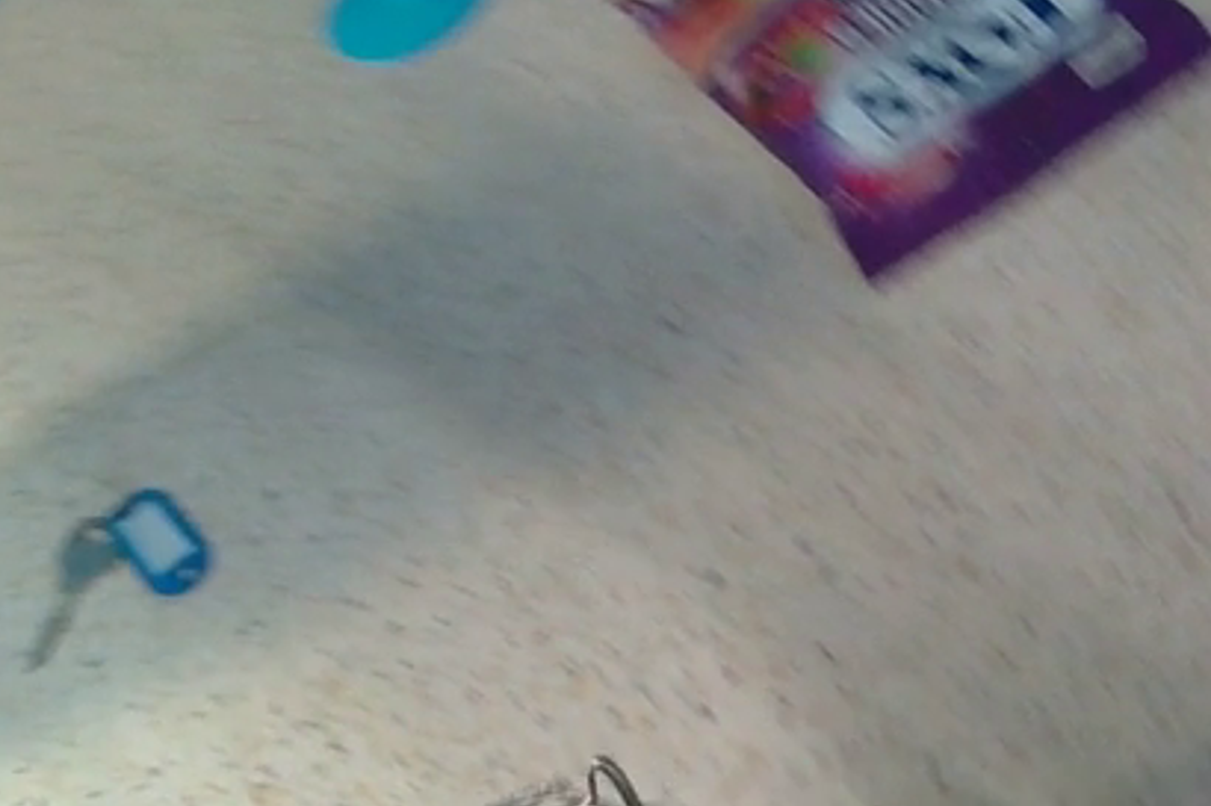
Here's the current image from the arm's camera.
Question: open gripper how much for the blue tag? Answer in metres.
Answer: 0.024 metres

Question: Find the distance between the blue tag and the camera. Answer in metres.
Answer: 0.380 metres

